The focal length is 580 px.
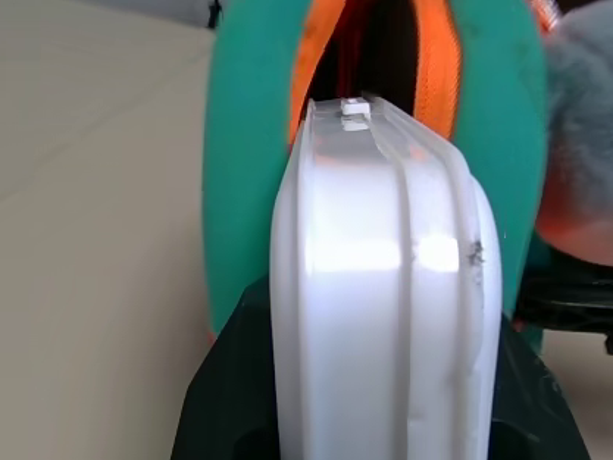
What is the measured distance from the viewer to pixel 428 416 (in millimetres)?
67

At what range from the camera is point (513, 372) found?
0.256 ft

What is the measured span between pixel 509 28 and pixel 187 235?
0.337 m

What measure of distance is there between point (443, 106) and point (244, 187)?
52mm

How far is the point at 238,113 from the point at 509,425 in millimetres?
105

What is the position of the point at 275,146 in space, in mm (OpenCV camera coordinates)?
(-8, -21, 148)

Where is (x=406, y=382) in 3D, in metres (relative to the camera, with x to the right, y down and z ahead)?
(0.012, 0.018, 0.067)

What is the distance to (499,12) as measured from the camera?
0.147 meters

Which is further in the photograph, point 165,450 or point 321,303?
point 165,450

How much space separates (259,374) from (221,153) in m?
0.082

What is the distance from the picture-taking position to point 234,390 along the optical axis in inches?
3.09

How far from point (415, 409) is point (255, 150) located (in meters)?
0.095

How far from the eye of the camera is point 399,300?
0.218 feet

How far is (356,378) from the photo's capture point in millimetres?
67

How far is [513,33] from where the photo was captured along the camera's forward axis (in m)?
0.145

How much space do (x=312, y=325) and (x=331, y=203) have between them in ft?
0.050

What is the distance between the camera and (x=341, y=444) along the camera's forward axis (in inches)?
2.68

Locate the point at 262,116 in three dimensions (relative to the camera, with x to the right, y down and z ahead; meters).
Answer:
(-0.011, -0.028, 0.149)

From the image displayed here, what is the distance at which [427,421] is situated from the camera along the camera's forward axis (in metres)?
0.067
